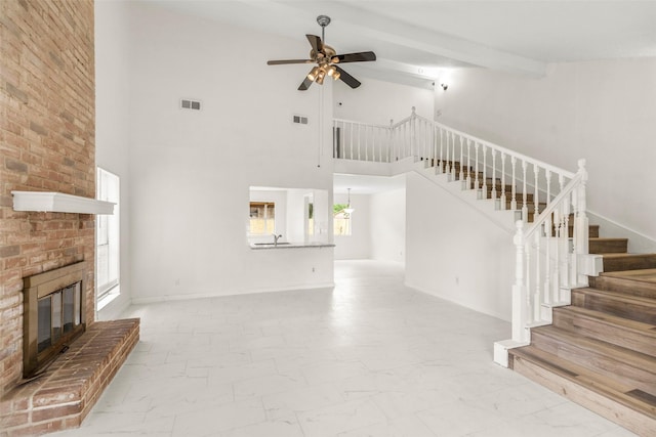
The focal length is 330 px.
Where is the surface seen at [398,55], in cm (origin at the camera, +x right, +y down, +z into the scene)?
(151, -351, 718)

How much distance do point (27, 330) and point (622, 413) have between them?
414cm

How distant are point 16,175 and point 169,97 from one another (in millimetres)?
3892

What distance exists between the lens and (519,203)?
5156 mm

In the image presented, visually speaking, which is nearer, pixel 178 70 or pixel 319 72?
pixel 319 72

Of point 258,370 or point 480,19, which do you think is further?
point 480,19

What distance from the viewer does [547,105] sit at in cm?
551

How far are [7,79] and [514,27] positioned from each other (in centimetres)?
538

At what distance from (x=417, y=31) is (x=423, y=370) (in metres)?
4.69

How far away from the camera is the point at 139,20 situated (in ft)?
18.2

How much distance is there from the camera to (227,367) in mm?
3127

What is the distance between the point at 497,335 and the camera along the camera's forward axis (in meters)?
4.02

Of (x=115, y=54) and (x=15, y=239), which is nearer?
(x=15, y=239)

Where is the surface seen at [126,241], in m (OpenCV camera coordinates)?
(-3.18, 0.36, 5.26)

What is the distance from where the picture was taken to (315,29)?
6.08 meters

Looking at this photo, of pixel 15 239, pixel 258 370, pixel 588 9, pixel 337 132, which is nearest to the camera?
pixel 15 239

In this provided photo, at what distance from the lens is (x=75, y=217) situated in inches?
126

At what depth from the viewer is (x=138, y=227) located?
18.1ft

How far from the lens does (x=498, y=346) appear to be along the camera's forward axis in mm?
3201

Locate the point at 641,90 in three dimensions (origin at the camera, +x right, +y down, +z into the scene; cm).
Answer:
(401, -164, 428)

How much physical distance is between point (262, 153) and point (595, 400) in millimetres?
5625

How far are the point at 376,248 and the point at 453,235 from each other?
615cm

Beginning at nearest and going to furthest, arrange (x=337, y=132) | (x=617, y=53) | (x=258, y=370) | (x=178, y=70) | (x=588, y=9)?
(x=258, y=370), (x=588, y=9), (x=617, y=53), (x=178, y=70), (x=337, y=132)
